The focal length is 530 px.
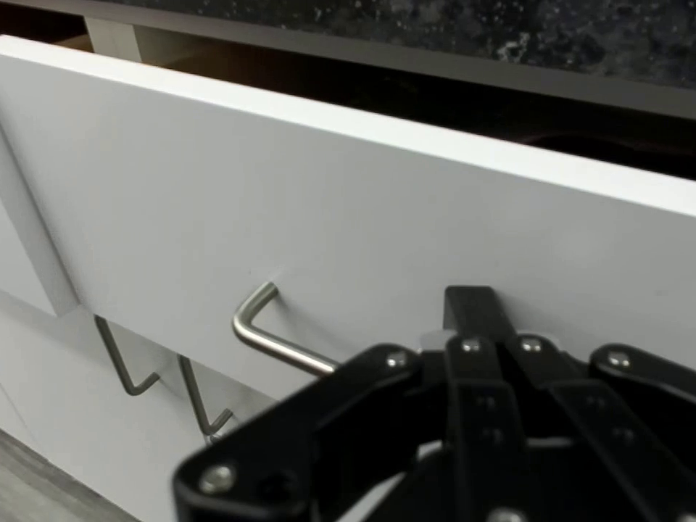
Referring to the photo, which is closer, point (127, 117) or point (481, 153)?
point (481, 153)

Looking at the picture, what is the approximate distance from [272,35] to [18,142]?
0.432 feet

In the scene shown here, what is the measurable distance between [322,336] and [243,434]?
0.419ft

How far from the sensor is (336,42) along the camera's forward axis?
239 mm

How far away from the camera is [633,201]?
133mm

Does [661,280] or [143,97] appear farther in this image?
[143,97]

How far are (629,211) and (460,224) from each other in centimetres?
4.7

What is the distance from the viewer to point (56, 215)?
281mm

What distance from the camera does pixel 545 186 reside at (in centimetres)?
14.3

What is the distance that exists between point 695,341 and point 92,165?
0.241 metres

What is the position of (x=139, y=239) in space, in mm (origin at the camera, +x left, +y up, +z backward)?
(98, 10, -255)

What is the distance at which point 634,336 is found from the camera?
15.4 centimetres

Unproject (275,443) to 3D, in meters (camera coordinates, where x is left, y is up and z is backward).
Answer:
(0.013, -0.032, -0.094)

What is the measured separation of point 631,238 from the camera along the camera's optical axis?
0.138 m

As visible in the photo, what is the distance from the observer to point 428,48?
0.710ft

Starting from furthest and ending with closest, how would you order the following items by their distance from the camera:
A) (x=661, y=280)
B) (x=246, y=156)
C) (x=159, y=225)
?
(x=159, y=225)
(x=246, y=156)
(x=661, y=280)

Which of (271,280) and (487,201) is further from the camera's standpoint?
(271,280)

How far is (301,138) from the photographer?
176 mm

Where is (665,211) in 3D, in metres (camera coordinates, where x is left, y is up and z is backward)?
(-0.080, 0.012, -0.130)

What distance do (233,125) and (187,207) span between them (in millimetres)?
52

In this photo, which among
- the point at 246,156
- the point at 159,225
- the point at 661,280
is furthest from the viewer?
the point at 159,225

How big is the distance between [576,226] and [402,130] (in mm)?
60

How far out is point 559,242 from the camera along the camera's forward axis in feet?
0.490
